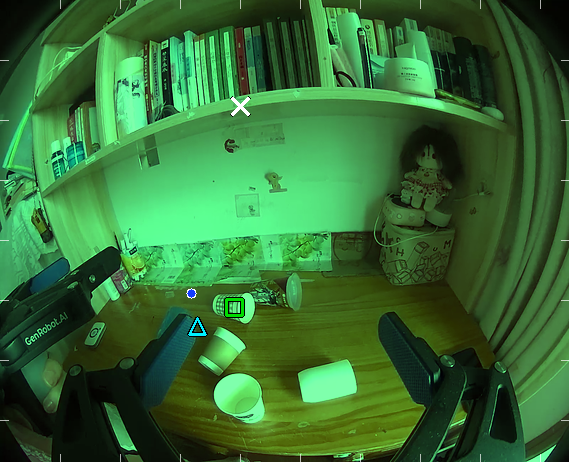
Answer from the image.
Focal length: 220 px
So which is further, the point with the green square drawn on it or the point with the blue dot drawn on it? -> The point with the blue dot drawn on it is further.
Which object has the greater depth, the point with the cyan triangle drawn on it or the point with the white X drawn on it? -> My answer is the point with the cyan triangle drawn on it.
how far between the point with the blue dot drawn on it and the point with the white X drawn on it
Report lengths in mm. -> My estimate is 541 mm.
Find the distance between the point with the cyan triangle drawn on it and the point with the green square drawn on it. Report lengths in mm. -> Estimated: 126 mm.
